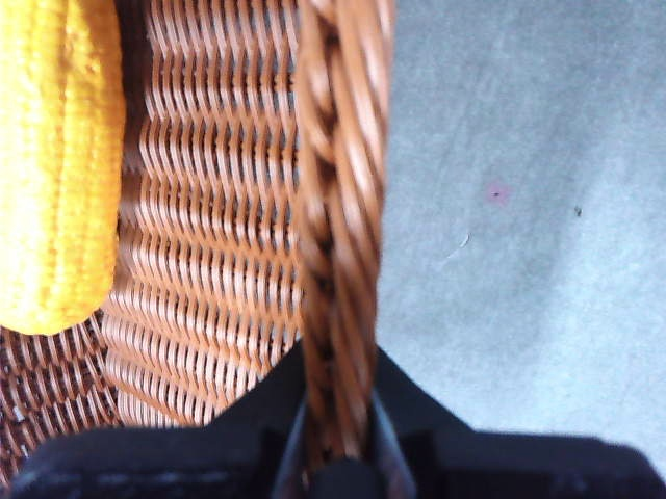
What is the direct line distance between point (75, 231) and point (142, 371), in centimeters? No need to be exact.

Somewhere around 7 cm.

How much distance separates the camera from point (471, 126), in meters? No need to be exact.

It's roughly 0.22 m from the lens.

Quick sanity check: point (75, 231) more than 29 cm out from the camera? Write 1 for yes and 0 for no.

0

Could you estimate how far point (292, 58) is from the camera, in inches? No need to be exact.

6 in from the camera.

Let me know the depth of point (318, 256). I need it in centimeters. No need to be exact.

Close to 9 cm.

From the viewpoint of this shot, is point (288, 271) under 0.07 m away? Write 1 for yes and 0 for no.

0

